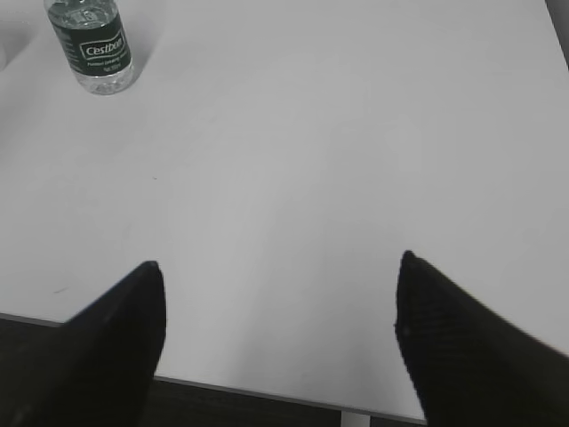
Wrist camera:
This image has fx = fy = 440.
From the bottle at 91,43, how far is the spot at pixel 319,118? I need it in centimeters. Answer in JSON.
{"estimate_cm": 22.9}
Give an estimate of the distance between the spot at pixel 427,33 and the spot at pixel 504,332. I need it in centimeters. Answer in JSON.
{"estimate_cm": 53.7}
The spot at pixel 427,33 and the bottle at 91,43: which one is nearer to the camera? Answer in JSON.
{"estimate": "bottle at 91,43"}
What's the distance to the spot at pixel 476,292 from the camera position? I need it in centimeters. Answer in JSON.
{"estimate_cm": 35.5}
